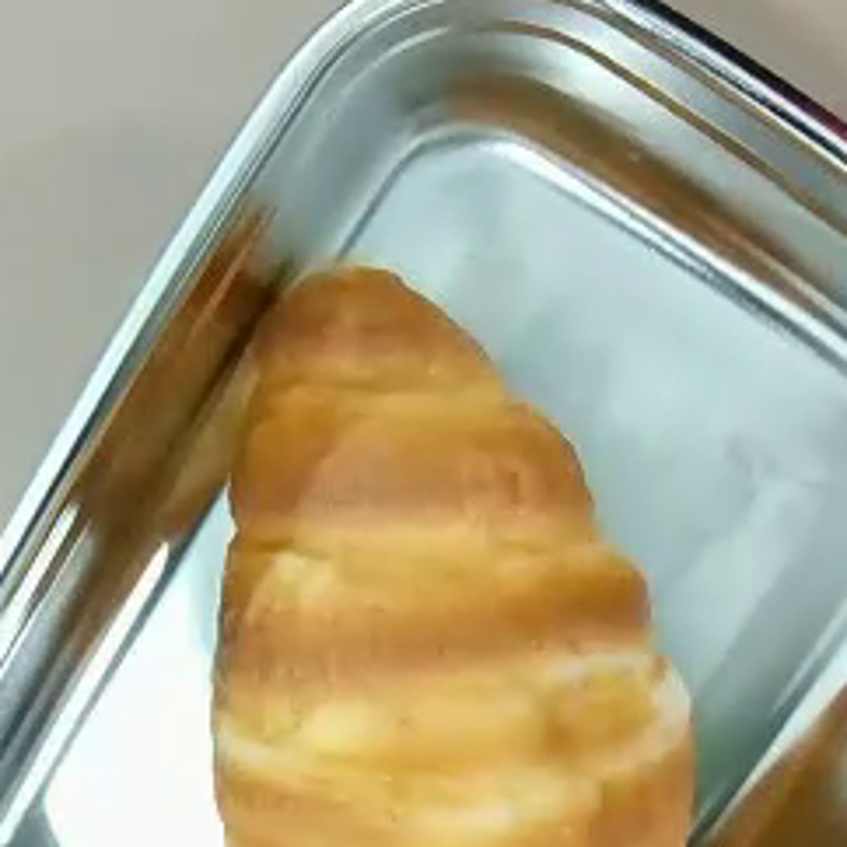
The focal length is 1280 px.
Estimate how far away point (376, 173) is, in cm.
18.0
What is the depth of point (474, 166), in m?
0.181
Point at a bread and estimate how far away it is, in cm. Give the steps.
Position in the image: (449, 708)
Endpoints: (215, 729), (687, 729)
Apparent size = 687 - 215 = 472 px
Physical size ≈ 6.4 cm
Depth = focal length × physical size / apparent size = 1280 × 6.4 / 472 = 17.4 cm
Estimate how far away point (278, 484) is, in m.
0.166
